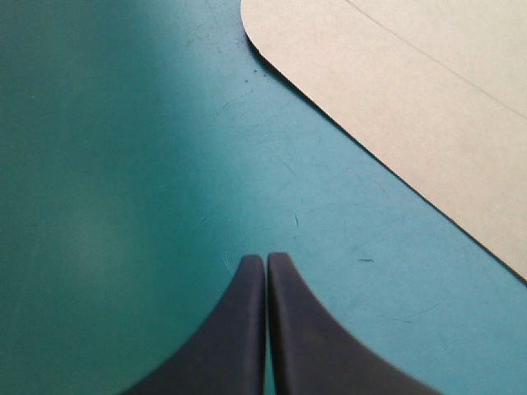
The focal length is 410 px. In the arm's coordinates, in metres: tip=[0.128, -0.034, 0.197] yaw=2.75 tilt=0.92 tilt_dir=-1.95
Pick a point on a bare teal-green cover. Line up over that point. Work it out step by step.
Bare teal-green cover: pixel (124, 164)
Where the gripper would land: (273, 357)
Gap right in the picture ~ -0.109 m
Gap up in the picture ~ 0.142 m
Picture right, in the arm's axes = (cos(yaw), sin(yaw)) = (cos(2.75), sin(2.75)) = (-0.924, 0.382)
Picture up, in the arm's axes = (-sin(yaw), cos(yaw)) = (-0.382, -0.924)
Move = gap right * picture right + gap up * picture up = -0.109 * (-0.924, 0.382) + 0.142 * (-0.382, -0.924) = (0.046, -0.173) m
New position = tip + move = (0.128, -0.034) + (0.046, -0.173) = (0.174, -0.207) m
Distance to move = sqrt(0.046**2 + (-0.173)**2) = 0.179 m
Lined up before the move (within 0.02 m)? 0.179 >= 0.02, so no
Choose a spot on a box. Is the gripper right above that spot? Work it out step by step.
Box: pixel (412, 91)
Where the gripper would land: (273, 357)
Gap right in the picture ~ 0.119 m
Gap up in the picture ~ 0.190 m
Picture right, in the arm's axes = (cos(yaw), sin(yaw)) = (cos(2.75), sin(2.75)) = (-0.924, 0.382)
Picture up, in the arm's axes = (-sin(yaw), cos(yaw)) = (-0.382, -0.924)
Move = gap right * picture right + gap up * picture up = 0.119 * (-0.924, 0.382) + 0.190 * (-0.382, -0.924) = (-0.183, -0.130) m
New position = tip + move = (0.128, -0.034) + (-0.183, -0.130) = (-0.055, -0.164) m
Distance to move = sqrt((-0.183)**2 + (-0.130)**2) = 0.224 m
Lined up (within 0.02 m)? 0.224 >= 0.02, so no
